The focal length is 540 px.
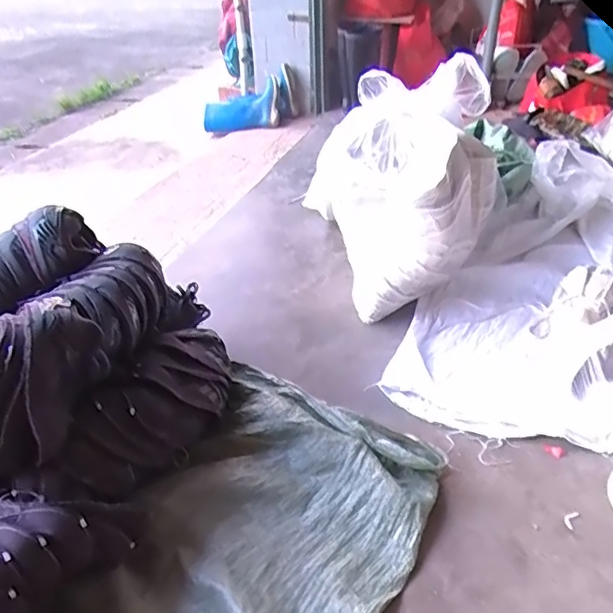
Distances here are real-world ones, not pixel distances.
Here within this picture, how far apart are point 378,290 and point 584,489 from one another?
569mm

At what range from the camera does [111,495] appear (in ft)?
2.641

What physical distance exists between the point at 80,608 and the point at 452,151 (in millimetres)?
1102

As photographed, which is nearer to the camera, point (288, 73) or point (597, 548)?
point (597, 548)

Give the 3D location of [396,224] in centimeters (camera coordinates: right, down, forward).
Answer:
(20.5, -18.6, 123.5)

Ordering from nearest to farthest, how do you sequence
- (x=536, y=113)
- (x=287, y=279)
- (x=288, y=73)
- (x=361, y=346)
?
(x=361, y=346), (x=287, y=279), (x=536, y=113), (x=288, y=73)

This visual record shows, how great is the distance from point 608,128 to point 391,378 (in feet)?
4.928

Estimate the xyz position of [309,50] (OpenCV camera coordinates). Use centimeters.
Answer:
(1.6, -117.6, 250.4)

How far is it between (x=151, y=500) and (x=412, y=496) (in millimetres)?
411

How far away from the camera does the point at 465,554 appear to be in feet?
2.679

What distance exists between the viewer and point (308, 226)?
5.617ft

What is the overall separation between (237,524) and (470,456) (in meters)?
0.421

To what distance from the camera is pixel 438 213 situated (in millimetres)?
1191

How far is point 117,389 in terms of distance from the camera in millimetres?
832

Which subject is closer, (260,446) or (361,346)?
(260,446)

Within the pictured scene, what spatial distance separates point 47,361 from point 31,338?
0.123ft

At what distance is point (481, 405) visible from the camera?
1056 millimetres

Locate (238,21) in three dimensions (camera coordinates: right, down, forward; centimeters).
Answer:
(-32.5, -136.0, 260.1)

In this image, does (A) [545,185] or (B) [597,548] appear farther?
(A) [545,185]

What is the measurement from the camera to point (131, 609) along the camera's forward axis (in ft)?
2.526

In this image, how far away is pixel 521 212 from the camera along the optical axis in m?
1.724

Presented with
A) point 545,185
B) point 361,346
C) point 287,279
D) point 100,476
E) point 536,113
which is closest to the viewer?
point 100,476

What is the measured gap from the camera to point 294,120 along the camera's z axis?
8.743 ft
